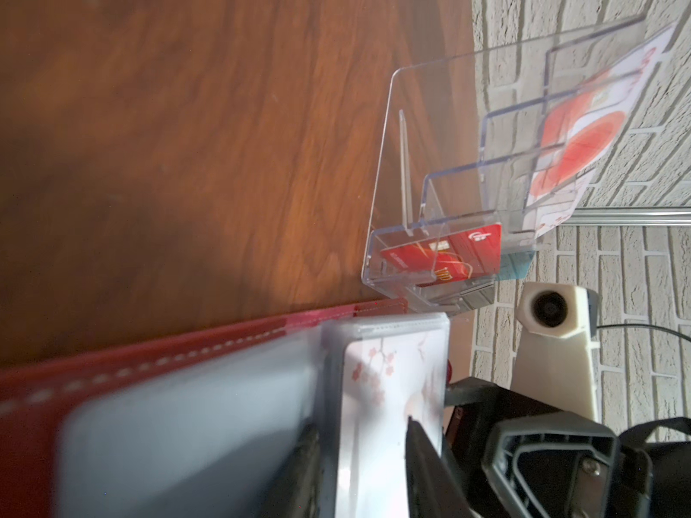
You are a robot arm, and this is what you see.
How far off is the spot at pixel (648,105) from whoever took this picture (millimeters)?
459 millimeters
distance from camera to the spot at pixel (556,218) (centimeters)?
25.0 centimeters
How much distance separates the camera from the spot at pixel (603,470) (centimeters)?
12.4 centimeters
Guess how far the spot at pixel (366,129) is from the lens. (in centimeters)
12.4 centimeters
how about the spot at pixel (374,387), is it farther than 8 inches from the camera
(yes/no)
no
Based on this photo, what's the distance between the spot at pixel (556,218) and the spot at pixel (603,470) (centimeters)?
19.2 centimeters
